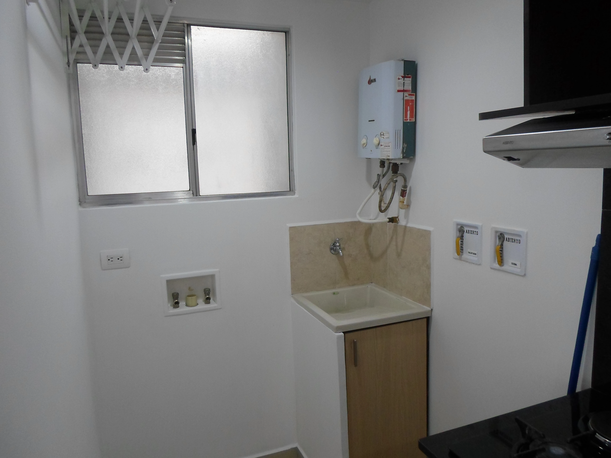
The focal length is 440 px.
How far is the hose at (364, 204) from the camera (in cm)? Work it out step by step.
Edge pixels: (373, 188), (373, 223)
Real size ~ 16.0 cm
Apparent size = 223 - 188 = 35 px
Depth = focal length * real size / apparent size = 440 * 16.0 / 35 = 201.1 cm
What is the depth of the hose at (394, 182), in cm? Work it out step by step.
Edge pixels: (405, 175), (378, 208)
Real size ~ 19.6 cm
Apparent size = sqrt((405 - 378)**2 + (208 - 175)**2) = 43 px
Depth = focal length * real size / apparent size = 440 * 19.6 / 43 = 200.6 cm
